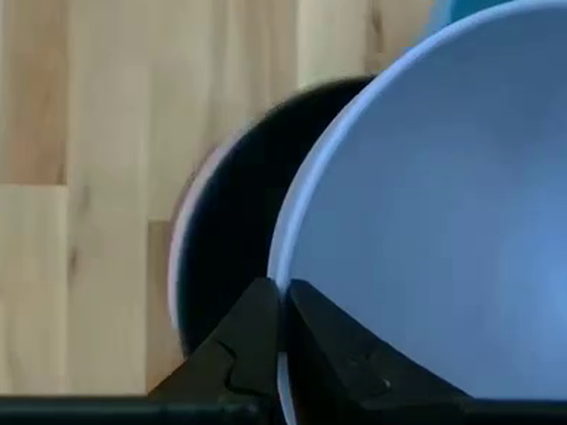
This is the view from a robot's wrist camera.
What's the depth to point <519, 224>?
(A) 40 cm
(B) 25 cm
(C) 15 cm
(C)
What's the depth to point <553, 202>?
(A) 8 cm
(B) 16 cm
(B)
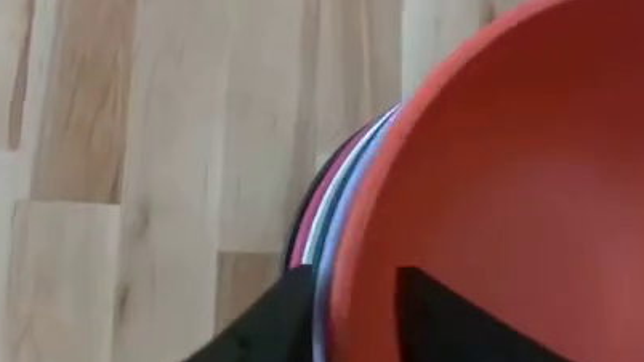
What's the depth to point <337, 289>?
(A) 9 cm
(B) 19 cm
(A)
What's the depth to point <34, 138>?
(A) 22 cm
(B) 12 cm
(C) 4 cm
(D) 7 cm
(A)
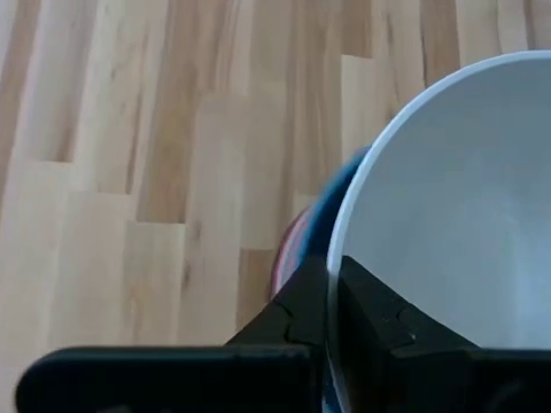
What's the depth to point <496, 278>?
(A) 15 cm
(B) 9 cm
(A)
What's the depth to point <2, 172>?
(A) 29 cm
(B) 17 cm
(C) 9 cm
(D) 5 cm
(A)
